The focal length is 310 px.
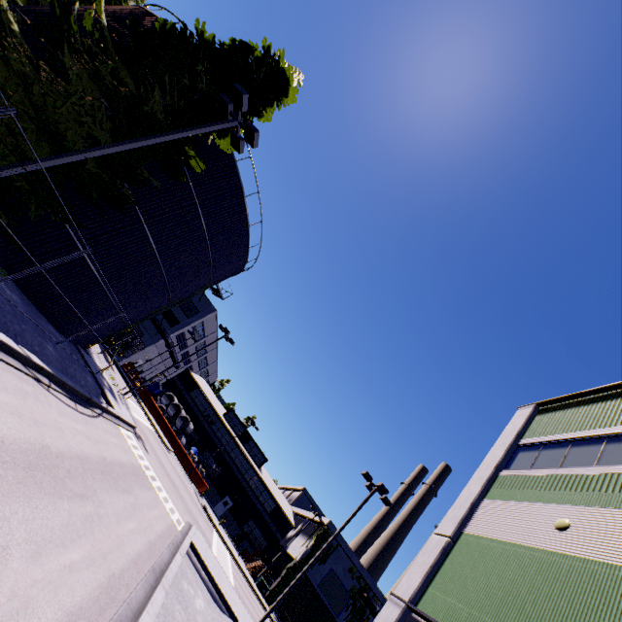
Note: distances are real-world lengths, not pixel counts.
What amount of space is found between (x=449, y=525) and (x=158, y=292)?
62.9ft

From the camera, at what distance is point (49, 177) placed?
940 centimetres

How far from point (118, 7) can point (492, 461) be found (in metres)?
30.0

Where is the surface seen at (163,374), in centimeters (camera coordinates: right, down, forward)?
(-2611, 1129, 5516)

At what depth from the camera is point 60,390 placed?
11.1 meters

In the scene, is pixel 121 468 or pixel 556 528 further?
pixel 121 468

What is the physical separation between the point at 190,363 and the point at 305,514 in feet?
109

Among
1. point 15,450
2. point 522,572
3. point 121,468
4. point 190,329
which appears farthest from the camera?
point 190,329

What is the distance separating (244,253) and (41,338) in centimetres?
1302

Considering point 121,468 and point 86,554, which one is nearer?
point 86,554

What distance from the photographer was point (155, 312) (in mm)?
22484

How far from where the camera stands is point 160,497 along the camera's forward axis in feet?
55.0

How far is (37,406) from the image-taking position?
8516 mm

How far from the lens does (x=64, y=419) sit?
391 inches

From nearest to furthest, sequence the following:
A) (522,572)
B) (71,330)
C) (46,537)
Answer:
(46,537) → (522,572) → (71,330)

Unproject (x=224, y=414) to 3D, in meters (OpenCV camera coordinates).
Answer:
(-14.98, 18.02, 54.16)

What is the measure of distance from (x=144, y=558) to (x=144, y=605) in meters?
2.53

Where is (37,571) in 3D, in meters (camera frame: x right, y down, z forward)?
(-4.20, 4.01, 4.78)

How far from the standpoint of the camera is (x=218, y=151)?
1761cm

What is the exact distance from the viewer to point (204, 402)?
51.5 meters

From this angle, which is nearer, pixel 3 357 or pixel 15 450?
pixel 15 450

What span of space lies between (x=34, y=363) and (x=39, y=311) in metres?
7.48

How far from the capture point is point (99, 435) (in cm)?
1263
